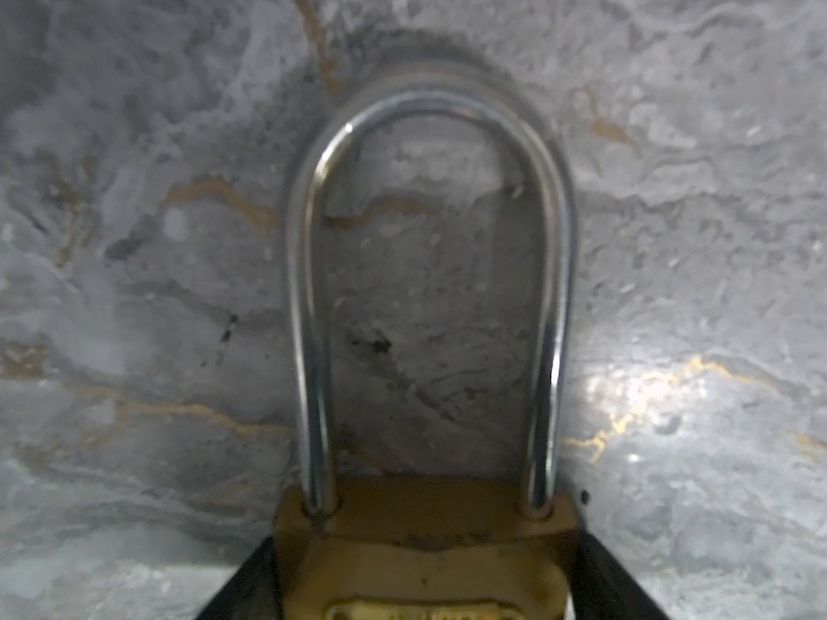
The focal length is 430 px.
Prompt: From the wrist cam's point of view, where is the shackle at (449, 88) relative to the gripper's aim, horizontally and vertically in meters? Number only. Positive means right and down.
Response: 0.004, -0.087

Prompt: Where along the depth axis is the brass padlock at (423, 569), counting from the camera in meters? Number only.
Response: 0.078

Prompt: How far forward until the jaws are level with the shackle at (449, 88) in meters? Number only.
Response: 0.012

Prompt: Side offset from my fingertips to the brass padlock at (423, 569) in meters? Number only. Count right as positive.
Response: -0.001

